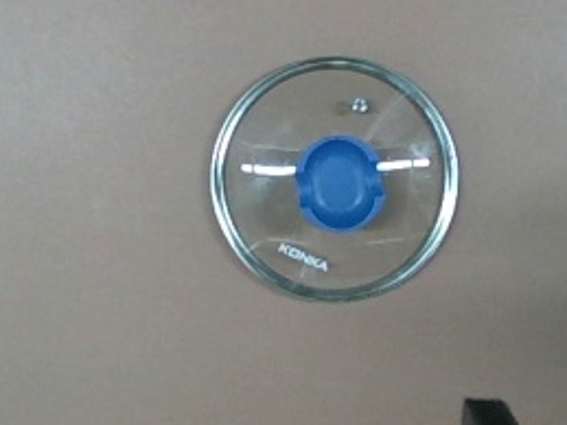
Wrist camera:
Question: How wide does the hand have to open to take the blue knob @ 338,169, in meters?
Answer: 0.055 meters

